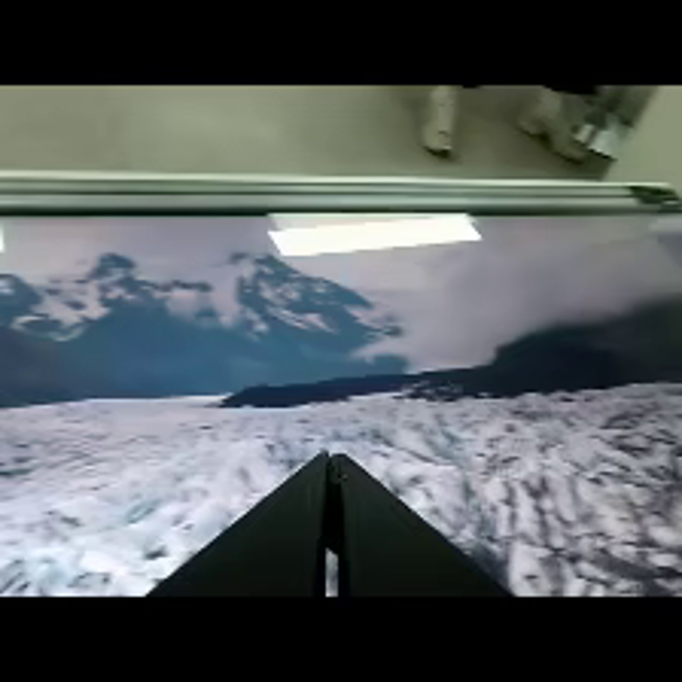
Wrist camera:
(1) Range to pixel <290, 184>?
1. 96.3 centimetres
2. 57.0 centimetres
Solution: 1.
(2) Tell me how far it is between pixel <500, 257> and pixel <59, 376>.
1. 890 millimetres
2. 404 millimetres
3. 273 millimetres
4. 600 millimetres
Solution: 4.
